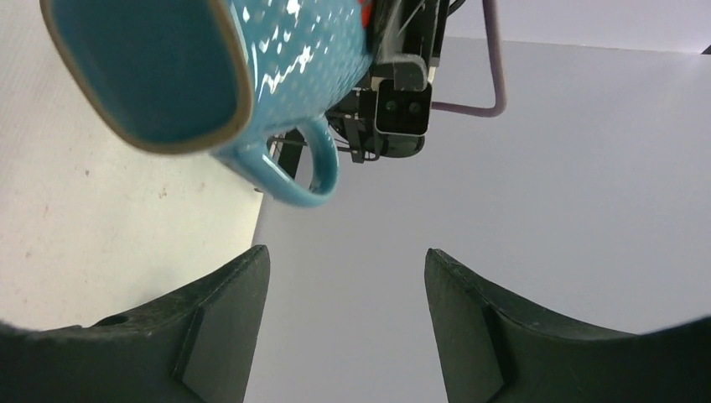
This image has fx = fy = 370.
depth at point column 649, row 91 (millimetres)	813
distance between point column 495, row 193 and point column 636, row 238 (millimetres)	296
distance camera to point column 578, row 211 (millimetres)	773
